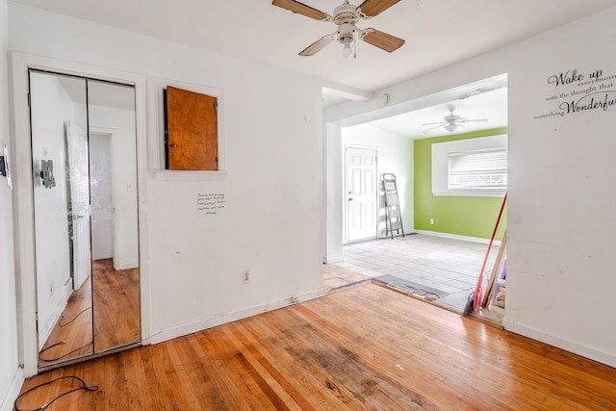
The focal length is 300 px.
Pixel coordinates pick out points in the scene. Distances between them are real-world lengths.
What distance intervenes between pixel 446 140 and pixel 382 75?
4374 millimetres

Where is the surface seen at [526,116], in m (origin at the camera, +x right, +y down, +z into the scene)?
(1.79, -0.73, 2.49)

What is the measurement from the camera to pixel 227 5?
6.38 feet

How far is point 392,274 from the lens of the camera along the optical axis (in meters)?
4.18

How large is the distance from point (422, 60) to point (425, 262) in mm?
3150

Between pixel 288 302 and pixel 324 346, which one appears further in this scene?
pixel 288 302

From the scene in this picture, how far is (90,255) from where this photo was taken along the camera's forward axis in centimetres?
228

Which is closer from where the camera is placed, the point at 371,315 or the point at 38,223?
the point at 38,223

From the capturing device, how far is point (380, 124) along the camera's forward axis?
257 inches

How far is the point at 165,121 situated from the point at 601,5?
316cm

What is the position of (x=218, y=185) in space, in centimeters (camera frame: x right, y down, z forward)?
(-79, -18, 268)

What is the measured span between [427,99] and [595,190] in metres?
1.83

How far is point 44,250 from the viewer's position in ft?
7.07

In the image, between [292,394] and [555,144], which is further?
[555,144]

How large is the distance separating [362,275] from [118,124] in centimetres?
327

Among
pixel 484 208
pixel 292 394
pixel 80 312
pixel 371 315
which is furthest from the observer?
pixel 484 208

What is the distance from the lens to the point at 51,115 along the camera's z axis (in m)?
2.10

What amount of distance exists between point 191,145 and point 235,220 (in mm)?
762

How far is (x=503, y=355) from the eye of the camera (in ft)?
7.34

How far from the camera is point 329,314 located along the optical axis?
2.96m

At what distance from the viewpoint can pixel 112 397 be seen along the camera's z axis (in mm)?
1808

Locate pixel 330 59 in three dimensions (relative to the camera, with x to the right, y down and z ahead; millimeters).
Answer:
(209, -1349, 2809)

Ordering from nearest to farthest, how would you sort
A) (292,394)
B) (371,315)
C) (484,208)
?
(292,394) → (371,315) → (484,208)
